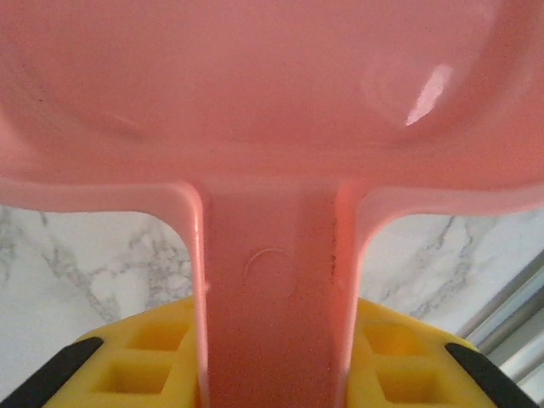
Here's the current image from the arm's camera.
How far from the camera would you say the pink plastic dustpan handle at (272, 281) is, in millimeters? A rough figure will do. 54
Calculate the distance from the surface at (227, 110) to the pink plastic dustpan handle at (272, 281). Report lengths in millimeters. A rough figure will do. 43
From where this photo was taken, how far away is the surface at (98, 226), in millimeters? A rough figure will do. 141
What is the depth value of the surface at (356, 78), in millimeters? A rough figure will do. 78
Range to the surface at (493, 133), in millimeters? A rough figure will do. 69
